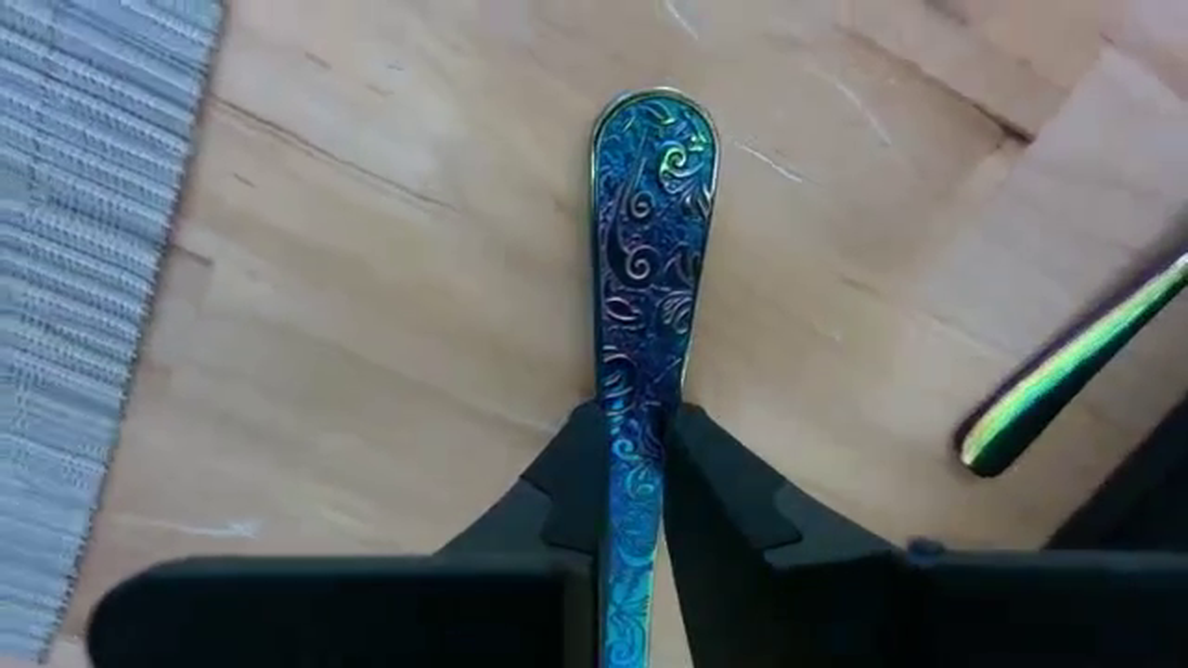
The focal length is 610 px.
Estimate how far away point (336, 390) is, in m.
0.103
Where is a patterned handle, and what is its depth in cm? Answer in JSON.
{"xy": [654, 145], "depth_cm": 9.3}
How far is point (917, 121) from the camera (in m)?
0.094
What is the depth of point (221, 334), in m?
0.098
